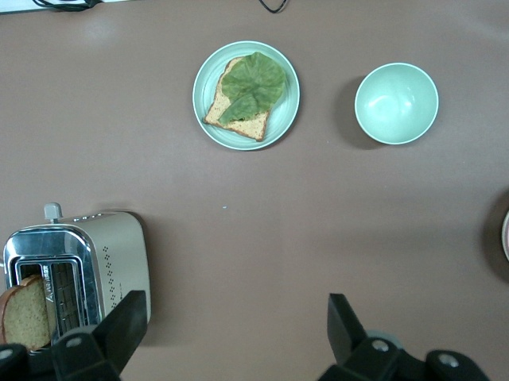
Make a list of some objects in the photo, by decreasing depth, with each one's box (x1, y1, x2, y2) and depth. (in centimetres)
1. mint green plate: [192, 41, 300, 151], 57.1 cm
2. bread slice: [204, 56, 270, 142], 56.6 cm
3. green lettuce leaf: [219, 52, 286, 125], 55.7 cm
4. mint green bowl: [355, 63, 439, 144], 54.5 cm
5. silver toaster: [3, 203, 151, 340], 45.8 cm
6. bread slice: [0, 275, 51, 350], 45.0 cm

